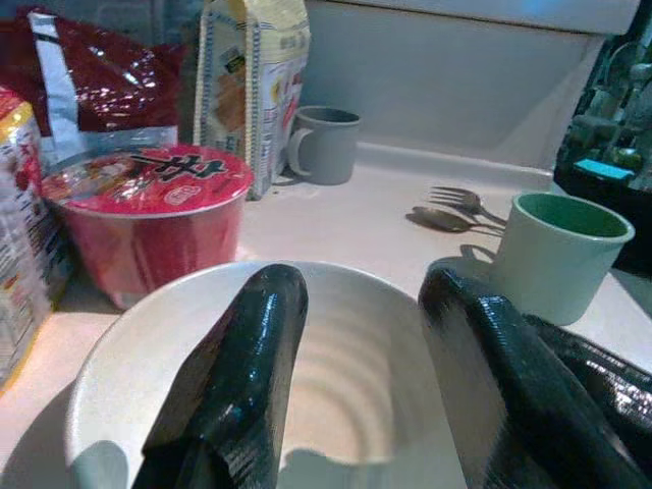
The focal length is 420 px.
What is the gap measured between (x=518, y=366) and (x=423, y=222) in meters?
0.41

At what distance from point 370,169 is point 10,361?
465mm

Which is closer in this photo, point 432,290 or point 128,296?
point 432,290

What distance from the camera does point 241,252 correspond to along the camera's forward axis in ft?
1.22

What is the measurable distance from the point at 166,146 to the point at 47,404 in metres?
0.20

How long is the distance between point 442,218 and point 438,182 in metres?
0.12

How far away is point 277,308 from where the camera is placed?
7.6cm

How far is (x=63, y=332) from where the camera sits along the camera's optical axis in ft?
0.86

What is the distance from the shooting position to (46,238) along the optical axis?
0.26m

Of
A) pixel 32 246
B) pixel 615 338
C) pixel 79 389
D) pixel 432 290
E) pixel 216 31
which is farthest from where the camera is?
pixel 216 31

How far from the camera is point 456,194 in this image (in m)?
0.51

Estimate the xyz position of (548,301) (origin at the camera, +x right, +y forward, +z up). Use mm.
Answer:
(171, 320, -44)

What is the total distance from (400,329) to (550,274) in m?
0.16

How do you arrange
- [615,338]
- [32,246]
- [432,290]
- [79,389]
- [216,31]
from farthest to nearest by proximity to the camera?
[216,31], [615,338], [32,246], [79,389], [432,290]

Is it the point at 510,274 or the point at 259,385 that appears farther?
the point at 510,274

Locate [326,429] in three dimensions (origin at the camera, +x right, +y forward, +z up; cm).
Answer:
(-0.2, 21.4, -9.6)

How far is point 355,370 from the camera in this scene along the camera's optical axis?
0.747 feet

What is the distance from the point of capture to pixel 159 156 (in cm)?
31.6

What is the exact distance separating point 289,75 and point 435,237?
0.24 metres

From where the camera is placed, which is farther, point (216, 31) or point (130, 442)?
point (216, 31)

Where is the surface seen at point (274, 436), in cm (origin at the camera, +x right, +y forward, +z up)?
(-0.9, 6.7, -3.1)

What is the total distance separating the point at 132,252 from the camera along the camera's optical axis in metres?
0.26

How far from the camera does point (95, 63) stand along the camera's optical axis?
30.2 cm
